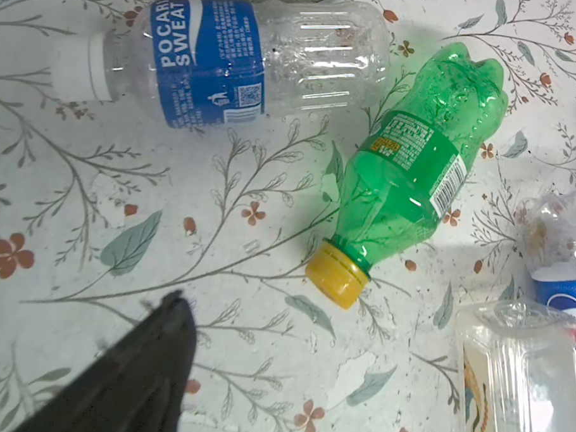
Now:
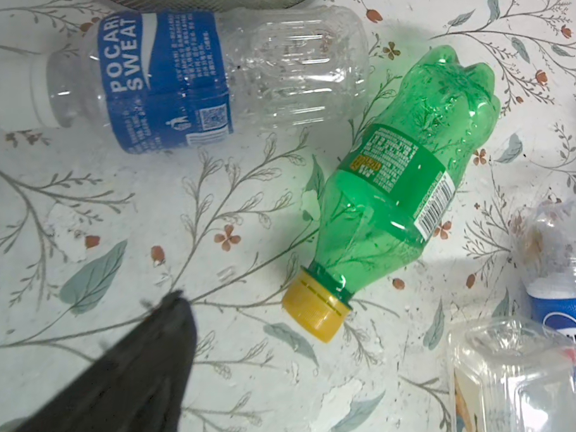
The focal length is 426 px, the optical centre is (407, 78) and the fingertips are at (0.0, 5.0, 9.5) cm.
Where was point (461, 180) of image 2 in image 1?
[471, 170]
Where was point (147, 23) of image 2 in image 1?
[194, 7]
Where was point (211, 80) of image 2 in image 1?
[249, 60]
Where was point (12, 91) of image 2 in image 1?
[72, 62]
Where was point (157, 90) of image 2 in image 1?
[202, 67]
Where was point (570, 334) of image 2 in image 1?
[573, 314]
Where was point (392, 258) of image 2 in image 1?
[405, 240]
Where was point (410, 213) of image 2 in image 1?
[426, 190]
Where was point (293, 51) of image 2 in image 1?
[321, 40]
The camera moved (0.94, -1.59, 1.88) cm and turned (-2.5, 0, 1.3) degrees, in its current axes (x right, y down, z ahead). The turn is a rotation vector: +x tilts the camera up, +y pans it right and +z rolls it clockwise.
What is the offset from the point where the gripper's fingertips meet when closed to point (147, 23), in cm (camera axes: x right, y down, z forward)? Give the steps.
Same point in image 1: (194, 7)
Lens distortion: small
Corrected for the turn = (194, 7) rotated by (2.5, 0, -1.3) degrees = (191, -7)
Parallax in x = 191 − 147 = 44 px
Pixels from centre = 191 − 407 = -216 px
Depth = (focal length × move right − pixels from centre × move ahead) / parallax = (426 × 0.94 − (-216) × 1.88) / 44 = (400.44 − (-406.08)) / 44 = 806.52 / 44 = 18.3 cm
Right of the camera ≈ -11.1 cm
Down from the camera ≈ -2.2 cm
Offset = (right, down, depth) − fingertips = (-11.1, -2.2, 18.3) − (0.0, 5.0, 9.5) = (-11.1, -7.2, 8.8) cm
If I closed now, would that point be between the fingertips? no
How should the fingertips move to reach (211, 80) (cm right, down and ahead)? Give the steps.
Same point in image 1: (249, 60)
Lens distortion: small
Corrected for the turn = (249, 60) rotated by (2.5, 0, -1.3) degrees = (248, 45)
Parallax in x = 248 − 211 = 37 px
Pixels from centre = 248 − 407 = -159 px
Depth = (focal length × move right − pixels from centre × move ahead) / parallax = (426 × 0.94 − (-159) × 1.88) / 37 = (400.44 − (-298.92)) / 37 = 699.36 / 37 = 18.9 cm
Right of the camera = (x − centre x) × depth / focal length = (211 − 407) × 18.9 / 426 = -8.7 cm
Down from the camera = (y − centre y) × depth / focal length = (80 − 78) × 18.9 / 426 = 0.1 cm
Offset = (right, down, depth) − fingertips = (-8.7, 0.1, 18.9) − (0.0, 5.0, 9.5) = (-8.7, -4.9, 9.4) cm
If I closed now, would that point be between the fingertips? no
